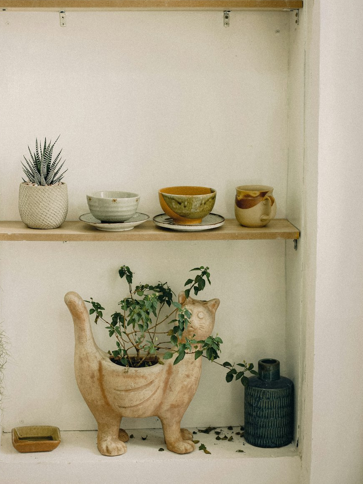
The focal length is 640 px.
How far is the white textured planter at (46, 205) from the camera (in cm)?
204.5
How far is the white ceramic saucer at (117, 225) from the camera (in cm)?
203.9
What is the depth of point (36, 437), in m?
2.18
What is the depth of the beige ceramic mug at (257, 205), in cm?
207.6
